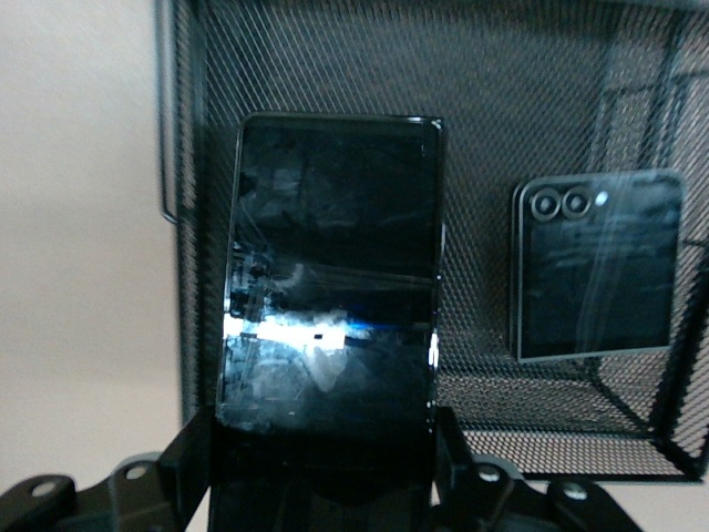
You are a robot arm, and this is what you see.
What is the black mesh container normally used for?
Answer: It is normally used for holding and organising small items.
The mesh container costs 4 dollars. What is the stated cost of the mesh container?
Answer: The stated cost of the mesh container is 4 dollars.
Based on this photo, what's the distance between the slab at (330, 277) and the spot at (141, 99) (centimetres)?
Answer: 23.4
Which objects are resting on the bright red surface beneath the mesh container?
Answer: The surface beneath the mesh container is not bright red; it is a pale, off-white colour.
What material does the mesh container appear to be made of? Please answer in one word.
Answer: Metal
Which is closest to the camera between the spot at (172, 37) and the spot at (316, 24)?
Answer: spot at (172, 37)
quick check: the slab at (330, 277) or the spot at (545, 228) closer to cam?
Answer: slab at (330, 277)
